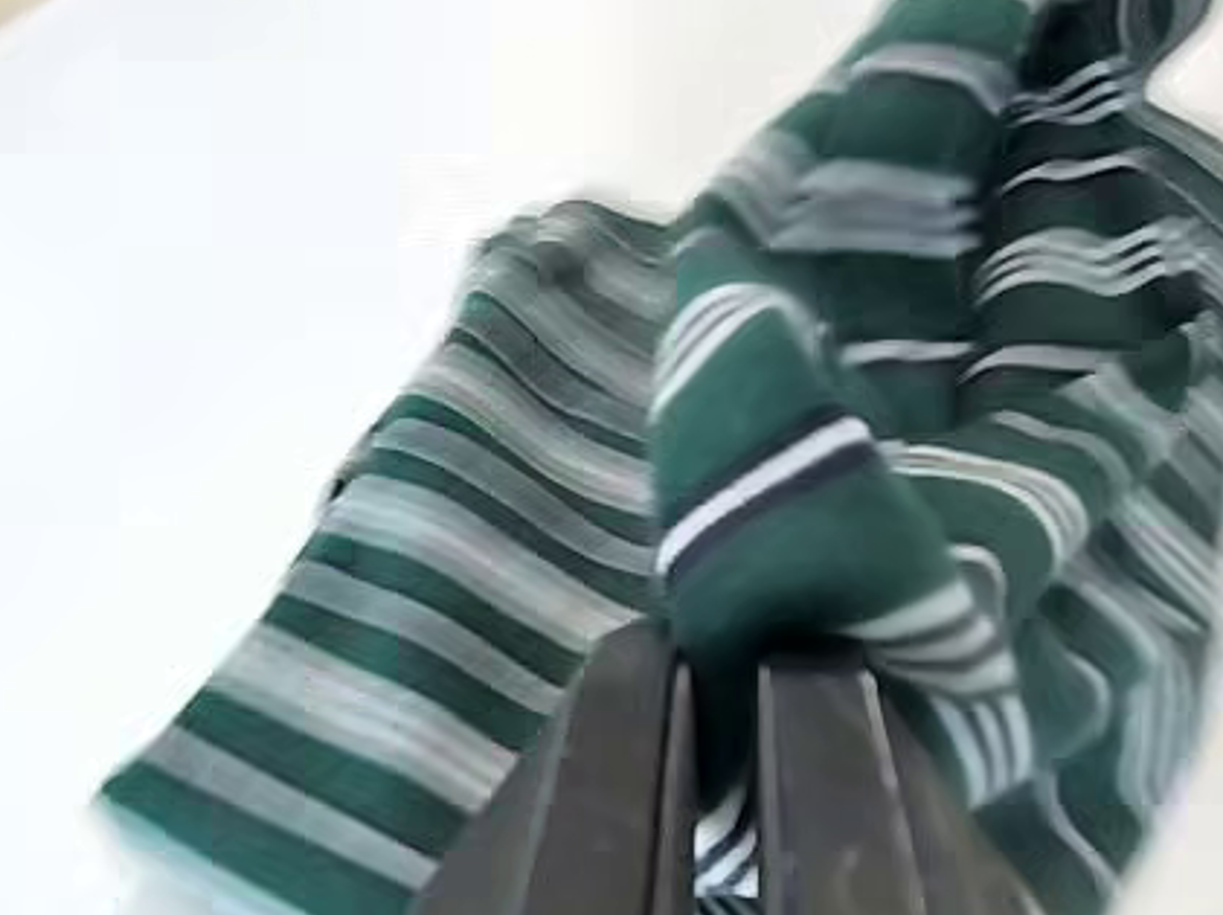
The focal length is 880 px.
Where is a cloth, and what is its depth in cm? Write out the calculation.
Location: (614, 451)
Edge pixels: (498, 234), (1199, 722)
Apparent span = sqrt((1199 - 498)**2 + (722 - 234)**2) = 854 px
Real span ~ 20.1 cm
Distance = focal length * real span / apparent span = 880 * 20.1 / 854 = 20.7 cm
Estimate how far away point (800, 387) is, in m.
0.084
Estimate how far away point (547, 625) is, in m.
0.164
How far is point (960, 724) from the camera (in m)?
0.085
